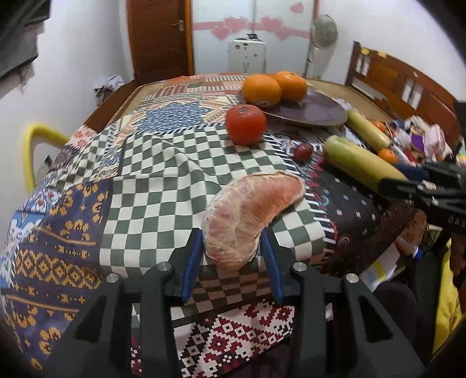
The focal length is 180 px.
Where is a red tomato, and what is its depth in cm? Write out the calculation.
Location: (245, 121)
Edge pixels: (225, 124), (266, 124)
Apparent span = 266 - 225 = 41 px
Physical span ≈ 4.5 cm
Distance from the camera = focal length · physical span / apparent span = 180 · 4.5 / 41 = 19.8 cm
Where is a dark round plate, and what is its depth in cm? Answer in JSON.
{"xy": [317, 109], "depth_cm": 28.0}
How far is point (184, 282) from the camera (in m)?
0.069
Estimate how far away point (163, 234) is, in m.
0.132
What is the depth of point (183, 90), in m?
0.888
